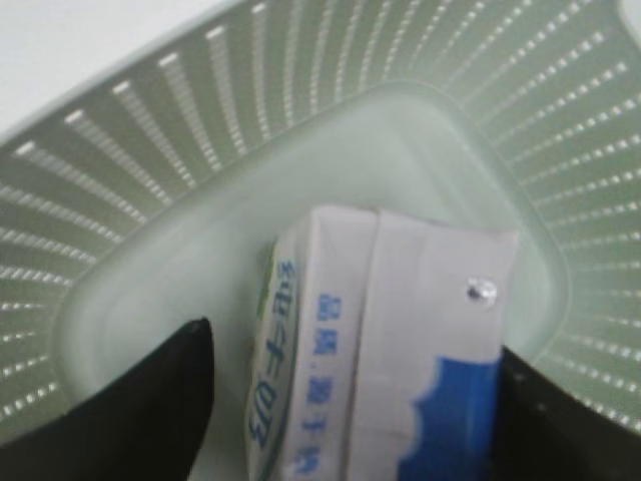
Prompt: Does this frame include the pale green basket?
Response: yes

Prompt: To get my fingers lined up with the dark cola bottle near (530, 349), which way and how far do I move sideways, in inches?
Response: no dark cola bottle in view

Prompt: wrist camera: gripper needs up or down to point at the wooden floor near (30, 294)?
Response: can't see any wooden floor

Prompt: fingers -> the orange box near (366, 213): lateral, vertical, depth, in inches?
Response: not visible

